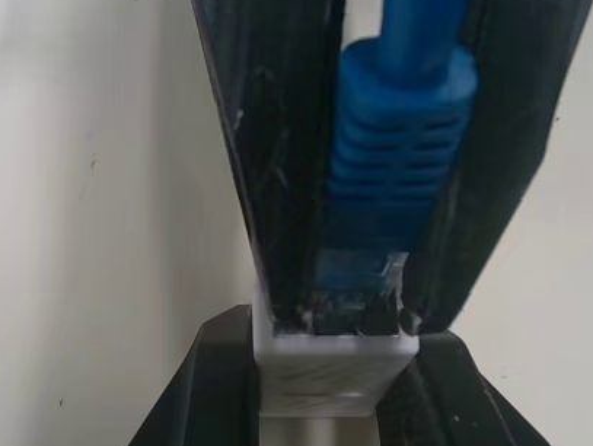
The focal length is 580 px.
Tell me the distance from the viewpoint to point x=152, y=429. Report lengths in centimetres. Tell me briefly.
I'd estimate 6.3 cm.
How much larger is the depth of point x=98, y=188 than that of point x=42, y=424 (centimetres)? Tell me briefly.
Around 2.4 cm deeper.
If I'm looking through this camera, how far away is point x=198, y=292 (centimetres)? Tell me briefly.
It's about 10.4 cm away.
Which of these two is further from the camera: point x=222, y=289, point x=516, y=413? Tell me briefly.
Point x=222, y=289 is deeper.
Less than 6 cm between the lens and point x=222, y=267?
no
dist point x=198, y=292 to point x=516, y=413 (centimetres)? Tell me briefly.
My estimate is 5.8 cm.
